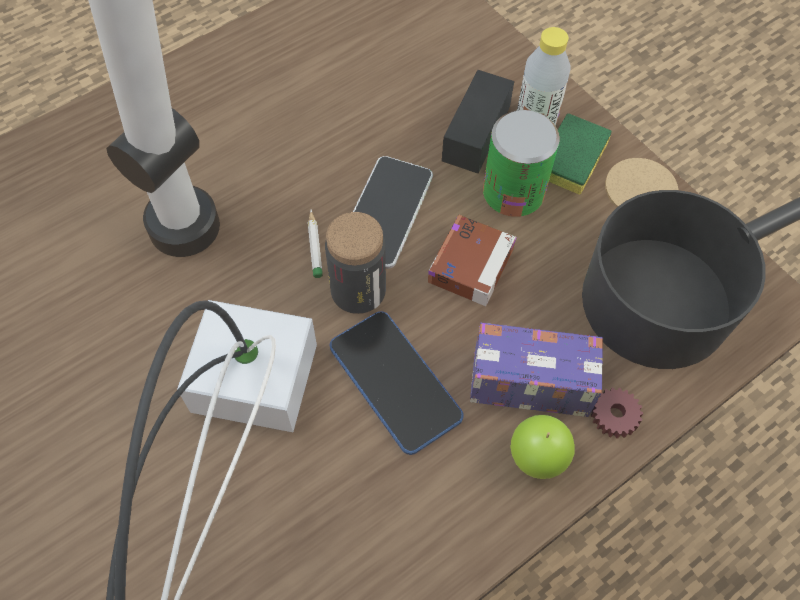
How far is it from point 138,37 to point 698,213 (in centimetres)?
59.9

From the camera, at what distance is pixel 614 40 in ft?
6.803

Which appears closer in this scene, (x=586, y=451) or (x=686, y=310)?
(x=586, y=451)

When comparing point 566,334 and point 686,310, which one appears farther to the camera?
point 686,310

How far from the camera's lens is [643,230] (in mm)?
970

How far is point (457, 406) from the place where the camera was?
88.3cm

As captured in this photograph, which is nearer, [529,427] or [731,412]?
[529,427]

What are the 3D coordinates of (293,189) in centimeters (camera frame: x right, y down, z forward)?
(-12.8, -13.3, 102.3)

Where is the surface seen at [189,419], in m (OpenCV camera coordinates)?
(-0.218, 0.124, 0.883)

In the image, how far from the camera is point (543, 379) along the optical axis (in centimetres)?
83.6

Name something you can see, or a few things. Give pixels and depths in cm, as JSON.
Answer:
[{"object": "bottle", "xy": [546, 75], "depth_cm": 96.6}, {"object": "box", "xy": [537, 369], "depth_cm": 84.1}]

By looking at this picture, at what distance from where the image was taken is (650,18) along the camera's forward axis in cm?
211.0

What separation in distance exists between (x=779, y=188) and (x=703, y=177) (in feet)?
0.540

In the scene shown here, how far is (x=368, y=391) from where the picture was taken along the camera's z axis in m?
0.890

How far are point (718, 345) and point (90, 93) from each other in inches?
32.27

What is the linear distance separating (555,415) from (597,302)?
4.99 inches

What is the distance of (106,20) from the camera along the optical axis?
662 millimetres

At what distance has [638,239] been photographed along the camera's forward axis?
0.986 meters
